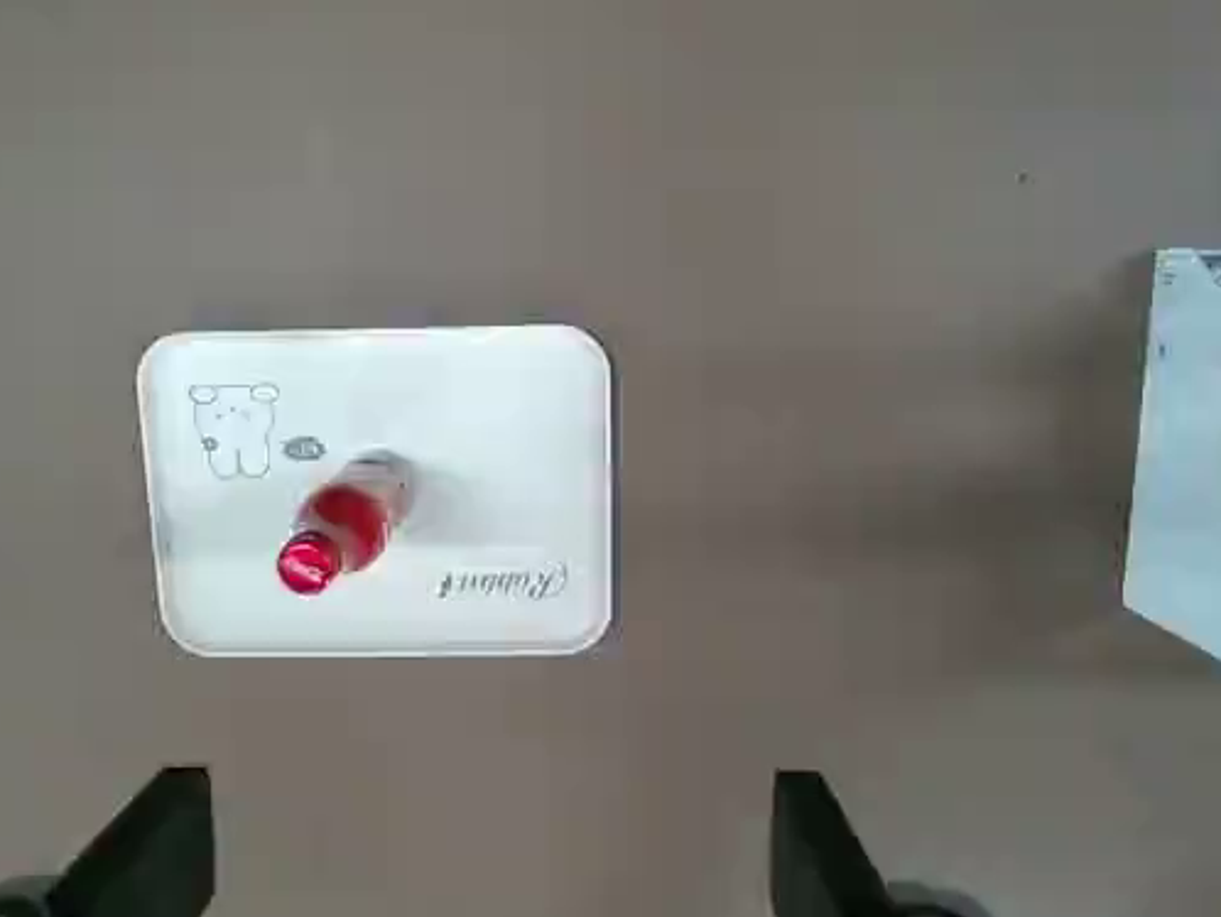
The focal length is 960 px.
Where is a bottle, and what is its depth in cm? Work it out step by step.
Position in the image: (356, 511)
Opposite edges: (315, 491), (379, 555)
Size in pixels = sqrt((379 - 315)^2 + (555 - 491)^2) = 91 px
True size ≈ 4.9 cm
Depth = focal length * true size / size in pixels = 960 * 4.9 / 91 = 51.7 cm
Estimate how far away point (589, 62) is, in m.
0.581
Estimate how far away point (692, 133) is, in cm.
58.7
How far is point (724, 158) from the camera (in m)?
0.590
